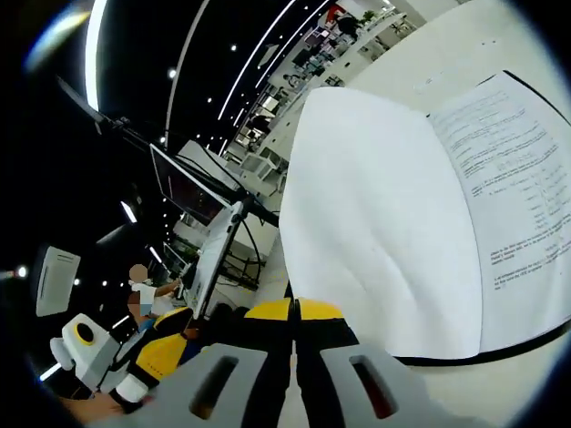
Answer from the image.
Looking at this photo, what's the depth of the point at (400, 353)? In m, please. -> 0.105
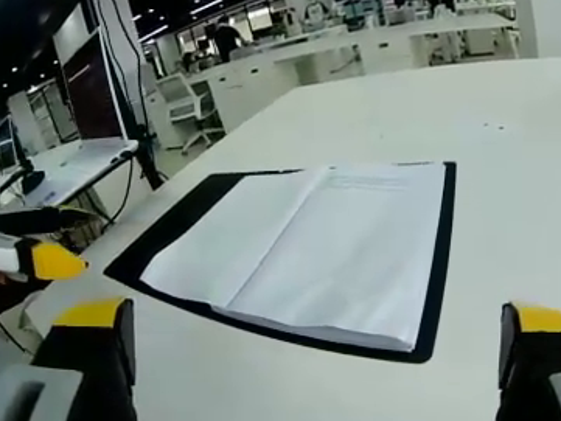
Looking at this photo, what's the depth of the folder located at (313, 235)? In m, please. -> 0.390
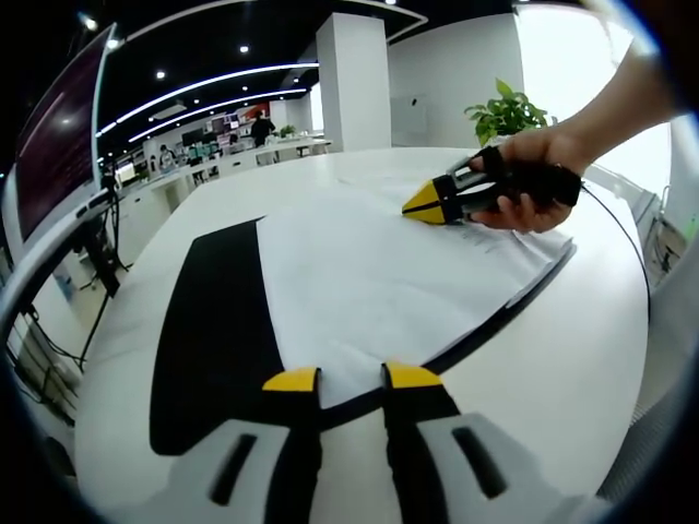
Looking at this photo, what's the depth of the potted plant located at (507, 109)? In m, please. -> 0.589
